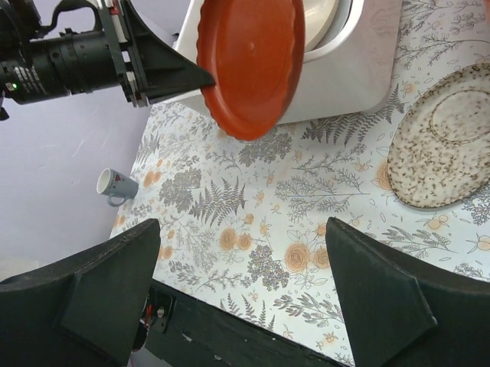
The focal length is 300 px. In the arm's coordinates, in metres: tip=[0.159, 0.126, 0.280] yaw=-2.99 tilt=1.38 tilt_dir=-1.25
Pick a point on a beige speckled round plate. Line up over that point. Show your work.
Beige speckled round plate: at (439, 151)
Spot straight below the gripper: (404, 281)
Gap right in the image ≈ 0.070 m
Gap up in the image ≈ 0.138 m
Image right, in the arm's axes = (cos(yaw), sin(yaw)) = (cos(-2.99), sin(-2.99)) = (-0.989, -0.151)
Image up, in the arm's axes = (-sin(yaw), cos(yaw)) = (0.151, -0.989)
Move = gap right × image right + gap up × image up = 0.070 × (-0.989, -0.151) + 0.138 × (0.151, -0.989) = (-0.048, -0.147) m
Target = tip + move = (0.159, 0.126) + (-0.048, -0.147) = (0.111, -0.021) m
Distance to move = √((-0.048)² + (-0.147)²) = 0.155 m
Lined up already (within 0.02 m)? 0.155 ≥ 0.02, so no
